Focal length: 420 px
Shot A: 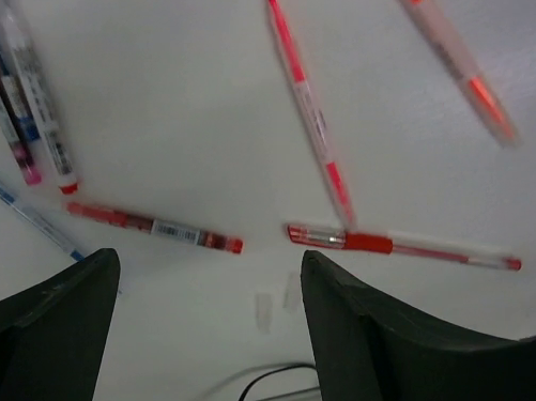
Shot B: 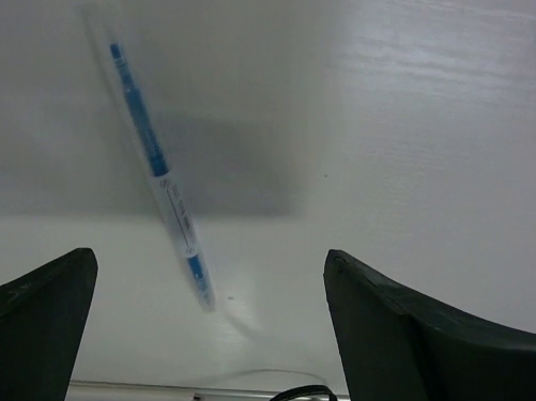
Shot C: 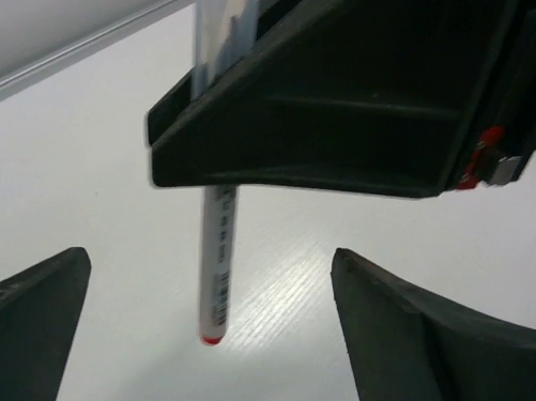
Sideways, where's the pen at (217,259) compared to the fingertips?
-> 0.4 cm right
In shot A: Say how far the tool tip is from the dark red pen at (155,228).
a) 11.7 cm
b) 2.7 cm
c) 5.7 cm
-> a)
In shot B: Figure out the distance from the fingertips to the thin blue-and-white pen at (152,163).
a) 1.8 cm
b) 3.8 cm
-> b)
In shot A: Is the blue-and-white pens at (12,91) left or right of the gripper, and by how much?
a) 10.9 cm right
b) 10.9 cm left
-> b)
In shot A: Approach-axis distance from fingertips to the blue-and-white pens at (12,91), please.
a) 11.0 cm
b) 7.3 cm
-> a)
